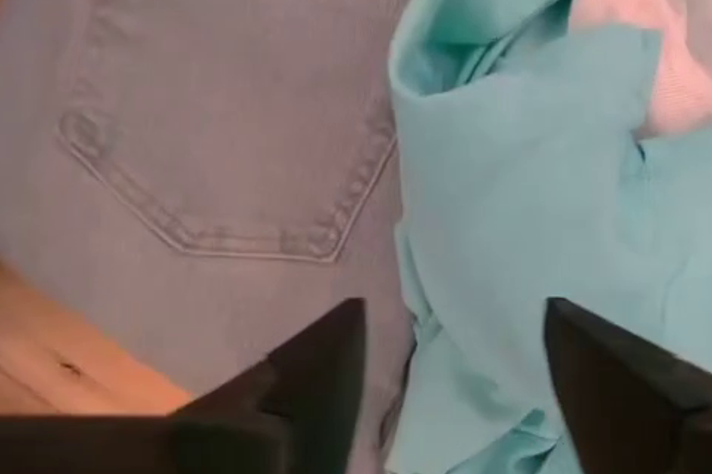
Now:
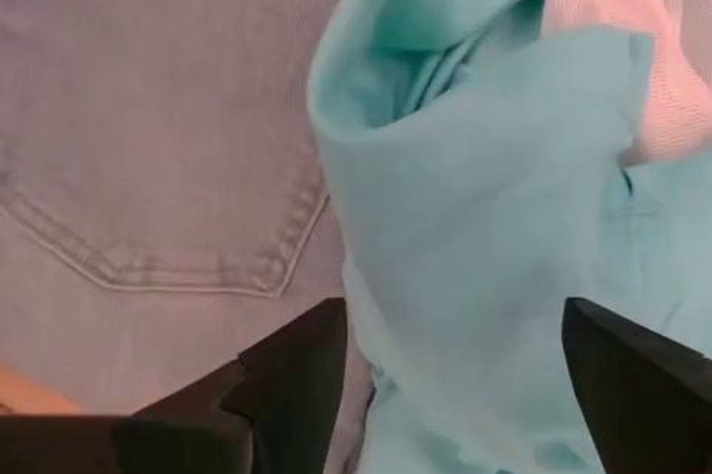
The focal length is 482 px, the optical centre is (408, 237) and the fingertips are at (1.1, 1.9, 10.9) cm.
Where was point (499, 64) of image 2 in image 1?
[533, 55]
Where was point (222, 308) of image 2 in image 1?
[281, 274]
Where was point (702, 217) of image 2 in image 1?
[704, 184]
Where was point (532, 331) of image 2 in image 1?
[554, 287]
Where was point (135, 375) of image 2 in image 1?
[198, 335]
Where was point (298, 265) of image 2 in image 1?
[351, 232]
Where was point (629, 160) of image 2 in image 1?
[642, 134]
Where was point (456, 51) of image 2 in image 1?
[497, 45]
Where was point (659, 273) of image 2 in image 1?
[667, 231]
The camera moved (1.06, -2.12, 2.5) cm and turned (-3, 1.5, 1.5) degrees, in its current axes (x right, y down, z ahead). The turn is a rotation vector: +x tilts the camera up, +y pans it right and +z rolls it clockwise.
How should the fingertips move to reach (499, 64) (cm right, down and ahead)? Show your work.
In image 1: (533, 55)
Lens distortion: small
With the camera's turn undone = (533, 55) rotated by (3, -1.5, -1.5) degrees = (517, 24)
Disparity in y = 24 - 64 = -40 px
Pixels from centre = 24 - 237 = -213 px
Depth = (focal length * move down - pixels from centre * move ahead) / disparity = (482 * (-2.12) - (-213) * 2.5) / (-40) = (-1021.84 - (-532.5)) / (-40) = -489.34 / (-40) = 12.2 cm
Right of the camera = (x - centre x) * depth / focal length = (499 - 408) * 12.2 / 482 = 2.3 cm
Down from the camera = (y - centre y) * depth / focal length = (64 - 237) * 12.2 / 482 = -4.4 cm
Offset = (right, down, depth) - fingertips = (2.3, -4.4, 12.2) - (1.1, 1.9, 10.9) = (1.2, -6.3, 1.3) cm
Between the fingers? no
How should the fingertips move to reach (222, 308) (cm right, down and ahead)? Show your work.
In image 1: (281, 274)
Lens distortion: small
With the camera's turn undone = (281, 274) rotated by (3, -1.5, -1.5) degrees = (268, 252)
Disparity in y = 252 - 308 = -56 px
Pixels from centre = 252 - 237 = 15 px
Depth = (focal length * move down - pixels from centre * move ahead) / disparity = (482 * (-2.12) - 15 * 2.5) / (-56) = (-1021.84 - 37.5) / (-56) = -1059.34 / (-56) = 18.9 cm
Right of the camera = (x - centre x) * depth / focal length = (222 - 408) * 18.9 / 482 = -7.3 cm
Down from the camera = (y - centre y) * depth / focal length = (308 - 237) * 18.9 / 482 = 2.8 cm
Offset = (right, down, depth) - fingertips = (-7.3, 2.8, 18.9) - (1.1, 1.9, 10.9) = (-8.4, 0.9, 8.0) cm
Between the fingers? no
